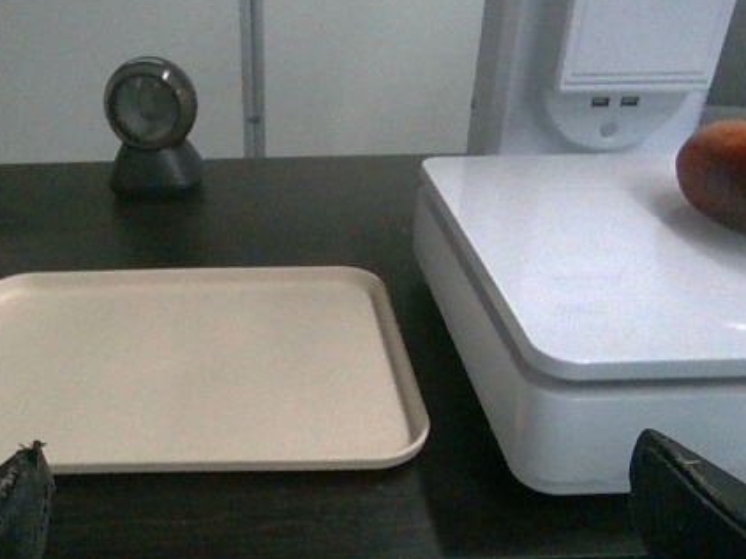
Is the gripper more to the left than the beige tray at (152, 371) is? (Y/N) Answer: N
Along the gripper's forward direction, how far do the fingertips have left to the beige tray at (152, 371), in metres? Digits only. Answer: 0.306
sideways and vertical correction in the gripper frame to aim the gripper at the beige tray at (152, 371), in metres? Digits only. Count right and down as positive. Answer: [-0.085, 0.196]
